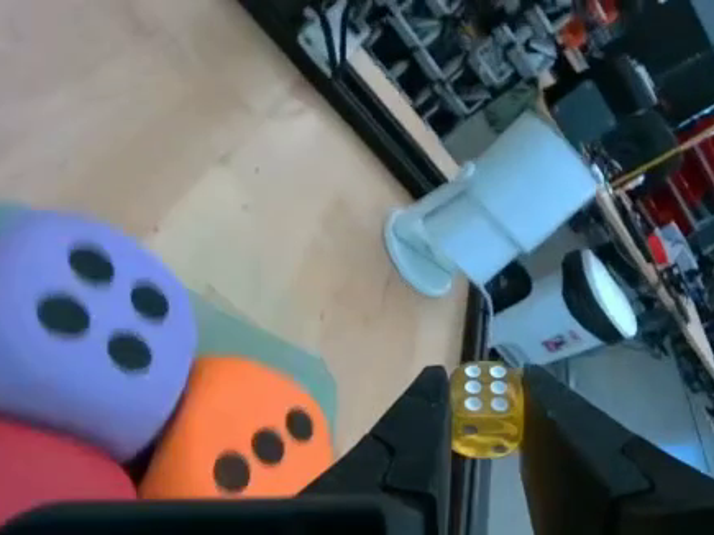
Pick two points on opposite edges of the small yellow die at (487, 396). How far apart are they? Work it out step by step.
True span ≈ 1.8 cm
Opposite edges: (487, 361), (487, 458)
Span in the image = 458 − 361 = 97 px
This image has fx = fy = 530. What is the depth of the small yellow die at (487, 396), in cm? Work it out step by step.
Depth = focal length × true span / span in the image = 530 × 1.8 / 97 = 9.8 cm
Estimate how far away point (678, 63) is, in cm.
407.3
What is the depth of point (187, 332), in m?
0.224
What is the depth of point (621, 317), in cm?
227.0
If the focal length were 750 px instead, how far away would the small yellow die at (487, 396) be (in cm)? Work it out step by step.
Depth = focal length × true span / span in the image = 750 × 1.8 / 97 = 13.9 cm
